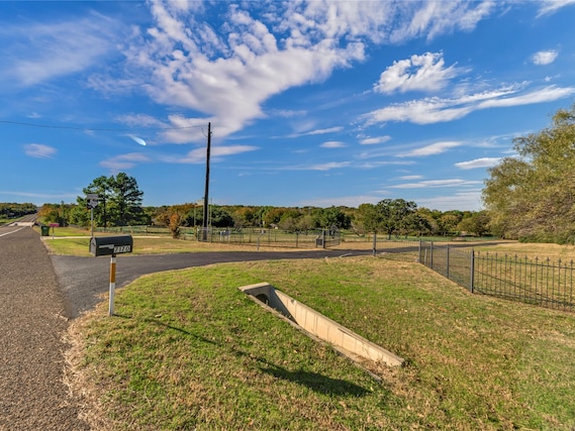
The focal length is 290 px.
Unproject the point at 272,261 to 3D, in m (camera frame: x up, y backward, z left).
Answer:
(-1.94, -11.92, 0.65)

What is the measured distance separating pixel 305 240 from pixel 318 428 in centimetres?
2430

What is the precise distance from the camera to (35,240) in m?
19.1

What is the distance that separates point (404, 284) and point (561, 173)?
26.3ft

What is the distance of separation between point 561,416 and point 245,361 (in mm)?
3623

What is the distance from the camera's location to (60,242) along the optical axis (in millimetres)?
17705

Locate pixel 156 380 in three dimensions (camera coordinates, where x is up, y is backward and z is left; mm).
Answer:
(-1741, -2978, 1391)

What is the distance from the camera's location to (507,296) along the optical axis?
8.61 meters

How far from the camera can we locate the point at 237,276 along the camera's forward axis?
816cm

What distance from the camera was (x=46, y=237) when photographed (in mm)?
22252

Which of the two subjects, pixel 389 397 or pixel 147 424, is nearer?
pixel 147 424

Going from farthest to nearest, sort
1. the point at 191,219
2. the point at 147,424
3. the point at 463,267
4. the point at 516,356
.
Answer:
the point at 191,219
the point at 463,267
the point at 516,356
the point at 147,424

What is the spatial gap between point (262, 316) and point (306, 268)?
17.4ft

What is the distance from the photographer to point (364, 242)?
30.1 meters

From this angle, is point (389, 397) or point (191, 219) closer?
point (389, 397)

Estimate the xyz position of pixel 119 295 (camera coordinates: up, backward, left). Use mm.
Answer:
(-1624, -5677, 3402)

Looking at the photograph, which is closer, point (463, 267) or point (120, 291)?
point (120, 291)

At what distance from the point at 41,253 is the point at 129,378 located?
1299 cm

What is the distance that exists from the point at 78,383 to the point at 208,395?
1329mm

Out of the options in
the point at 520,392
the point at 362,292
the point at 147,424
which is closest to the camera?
the point at 147,424

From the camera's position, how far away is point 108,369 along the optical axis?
3050 mm

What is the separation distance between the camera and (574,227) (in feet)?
37.4

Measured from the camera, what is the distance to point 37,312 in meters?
4.64
